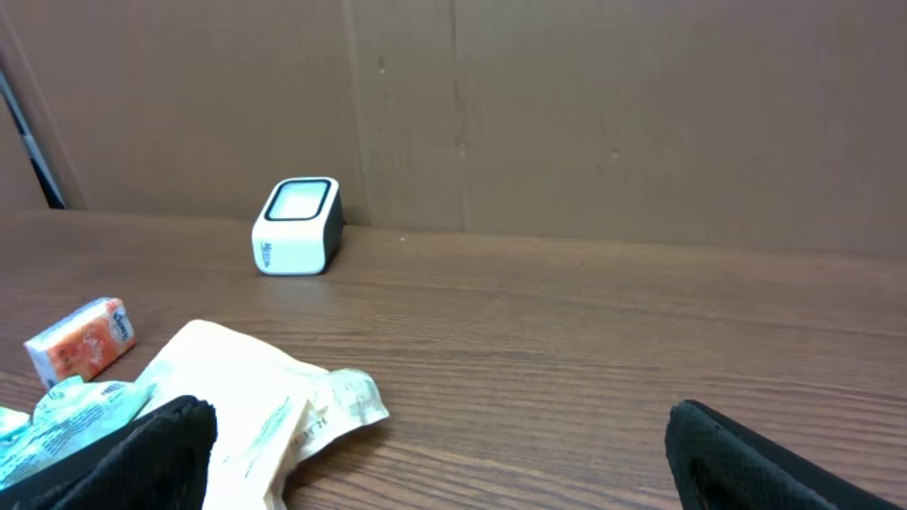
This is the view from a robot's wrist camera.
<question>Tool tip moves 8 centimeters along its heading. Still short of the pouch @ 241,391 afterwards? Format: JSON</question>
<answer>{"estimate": true}</answer>
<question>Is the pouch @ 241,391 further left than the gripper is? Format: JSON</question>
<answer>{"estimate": true}</answer>
